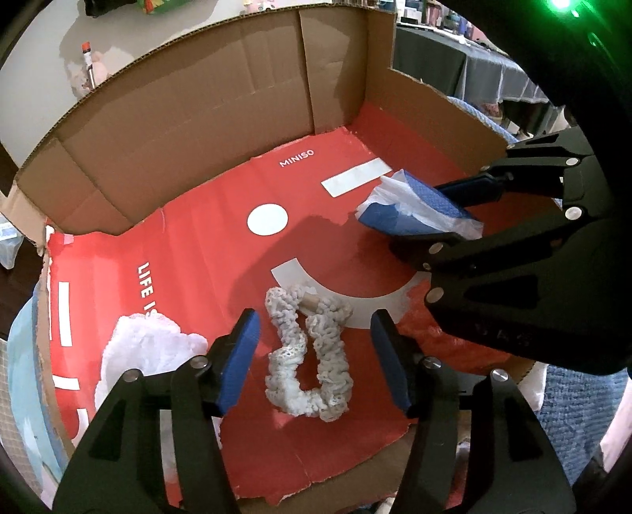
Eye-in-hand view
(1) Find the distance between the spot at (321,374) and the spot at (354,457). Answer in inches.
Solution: The distance from the spot at (321,374) to the spot at (354,457) is 2.3 in.
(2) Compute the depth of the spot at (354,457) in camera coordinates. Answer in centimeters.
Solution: Relative to the camera, the spot at (354,457) sits at a depth of 9.7 cm.
